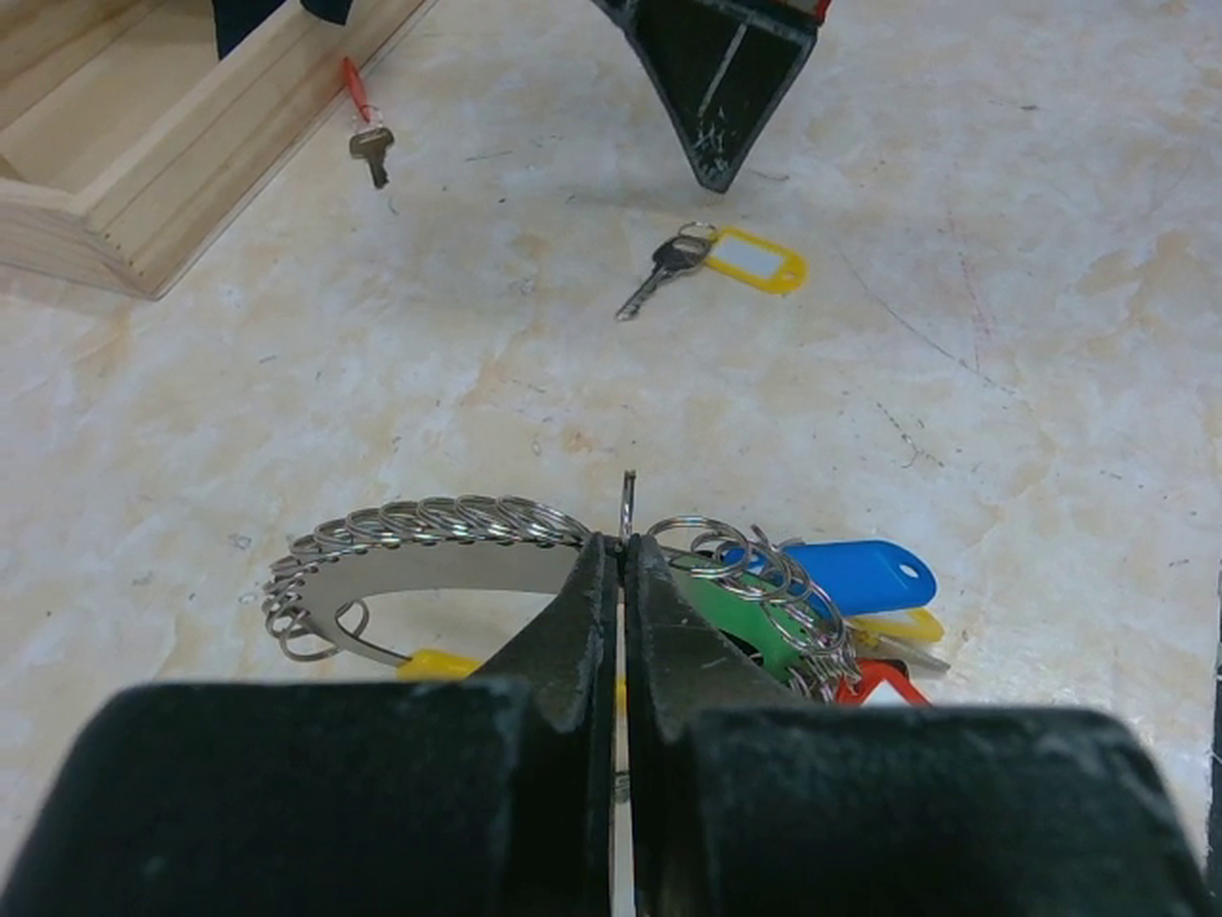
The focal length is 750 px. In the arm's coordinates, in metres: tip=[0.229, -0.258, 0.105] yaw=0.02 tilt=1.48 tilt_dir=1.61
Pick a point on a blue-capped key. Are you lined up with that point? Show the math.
Blue-capped key: pixel (871, 577)
Spot straight below the gripper: (688, 696)
Error right in the image ≈ 0.052 m
Error up in the image ≈ 0.010 m
Image right, in the arm's axes = (cos(yaw), sin(yaw)) = (cos(0.02), sin(0.02)) = (1.000, 0.020)
Image up, in the arm's axes = (-sin(yaw), cos(yaw)) = (-0.020, 1.000)
Move = error right * image right + error up * image up = 0.052 * (1.000, 0.020) + 0.010 * (-0.020, 1.000) = (0.052, 0.011) m
New position = tip + move = (0.229, -0.258) + (0.052, 0.011) = (0.281, -0.247) m
Distance to move = sqrt(0.052^2 + 0.011^2) = 0.053 m
Lined up (within 0.02 m)? 0.053 >= 0.02, so no
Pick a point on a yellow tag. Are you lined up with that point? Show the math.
Yellow tag: pixel (739, 256)
Spot straight below the gripper: (688, 696)
Error right in the image ≈ 0.031 m
Error up in the image ≈ 0.182 m
Image right, in the arm's axes = (cos(yaw), sin(yaw)) = (cos(0.02), sin(0.02)) = (1.000, 0.020)
Image up, in the arm's axes = (-sin(yaw), cos(yaw)) = (-0.020, 1.000)
Move = error right * image right + error up * image up = 0.031 * (1.000, 0.020) + 0.182 * (-0.020, 1.000) = (0.027, 0.183) m
New position = tip + move = (0.229, -0.258) + (0.027, 0.183) = (0.256, -0.075) m
Distance to move = sqrt(0.027^2 + 0.183^2) = 0.185 m
Lined up (within 0.02 m)? 0.185 >= 0.02, so no
